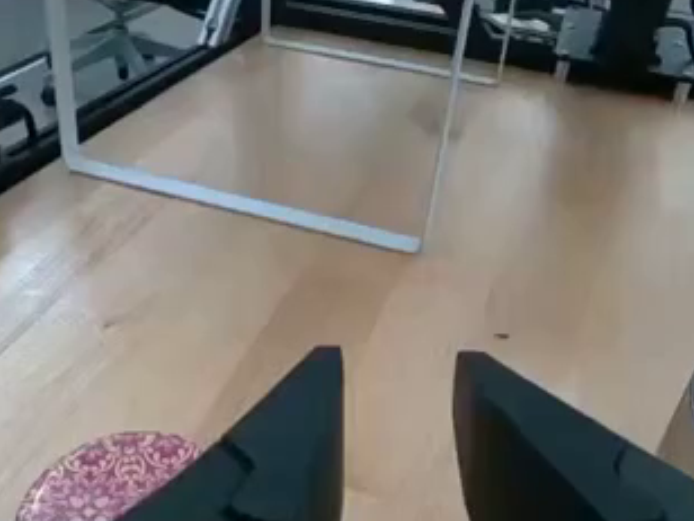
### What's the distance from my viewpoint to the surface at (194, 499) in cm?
6.3

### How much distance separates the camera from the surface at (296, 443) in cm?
7.4

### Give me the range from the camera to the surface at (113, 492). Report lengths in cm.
20.0

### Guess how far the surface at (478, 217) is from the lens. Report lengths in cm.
43.9

